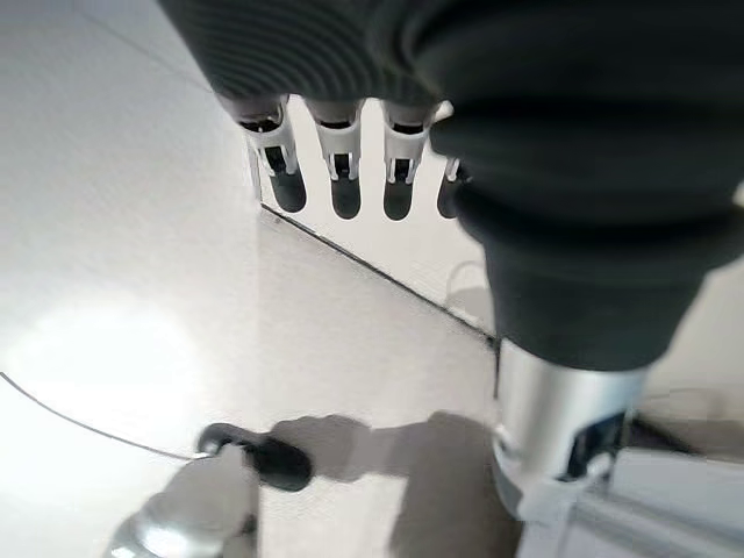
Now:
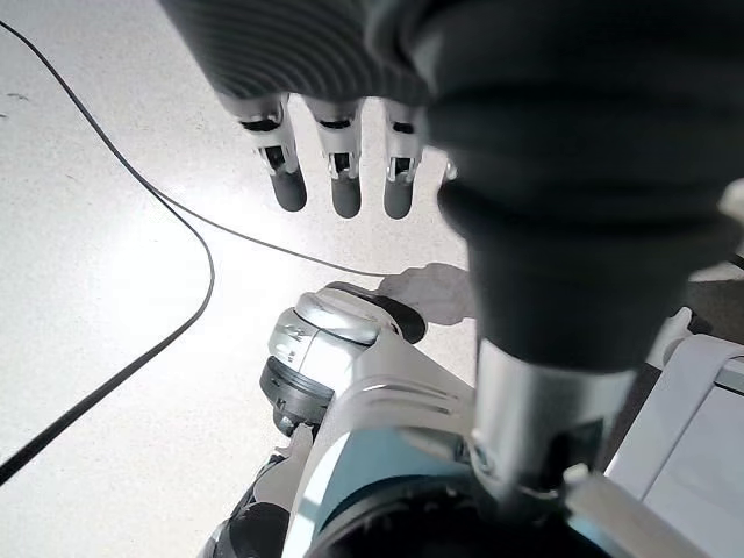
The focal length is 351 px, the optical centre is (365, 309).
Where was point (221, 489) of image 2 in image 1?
out of view
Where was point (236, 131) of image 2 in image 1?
[127, 269]
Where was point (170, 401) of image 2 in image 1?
out of view
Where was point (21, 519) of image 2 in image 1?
out of view
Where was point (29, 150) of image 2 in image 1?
out of view
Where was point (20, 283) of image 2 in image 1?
out of view
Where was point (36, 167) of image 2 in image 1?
out of view
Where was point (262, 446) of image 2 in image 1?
out of view
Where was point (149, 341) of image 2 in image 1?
out of view
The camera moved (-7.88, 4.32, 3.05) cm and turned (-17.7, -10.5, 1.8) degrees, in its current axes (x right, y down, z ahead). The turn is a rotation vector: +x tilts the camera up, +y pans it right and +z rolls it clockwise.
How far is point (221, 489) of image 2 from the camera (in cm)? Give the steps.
In image 1: out of view, so can't triangulate
Depth by eye ~ 63.6 cm
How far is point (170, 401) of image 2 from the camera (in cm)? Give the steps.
In image 1: out of view, so can't triangulate
Depth by eye ~ 62.3 cm
